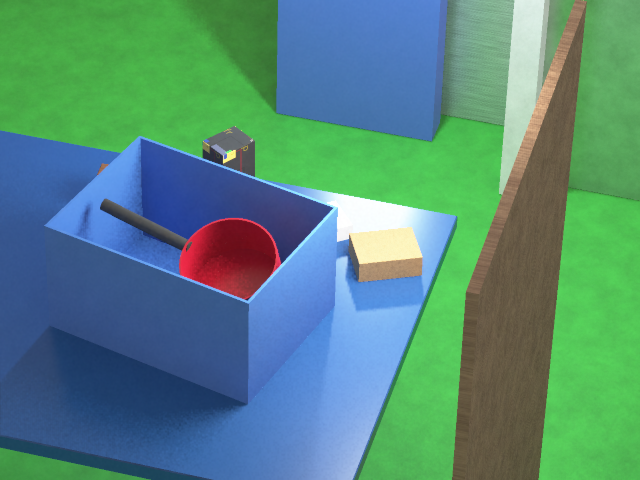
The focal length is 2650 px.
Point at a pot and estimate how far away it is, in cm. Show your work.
Pixel: (216, 251)
Endpoints: (101, 204), (275, 270)
Size in the image = sqrt((275 - 101)^2 + (270 - 204)^2) = 186 px
Actual size: about 32.1 cm
Distance from the camera = focal length * actual size / size in the image = 2650 * 32.1 / 186 = 457.3 cm
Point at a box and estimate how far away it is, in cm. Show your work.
Pixel: (385, 254)
Endpoints: (351, 257), (419, 250)
Size in the image = sqrt((419 - 351)^2 + (257 - 250)^2) = 68 px
Actual size: about 12.1 cm
Distance from the camera = focal length * actual size / size in the image = 2650 * 12.1 / 68 = 471.5 cm
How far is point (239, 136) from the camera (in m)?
4.831
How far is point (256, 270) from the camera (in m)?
4.566
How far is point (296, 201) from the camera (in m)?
4.551
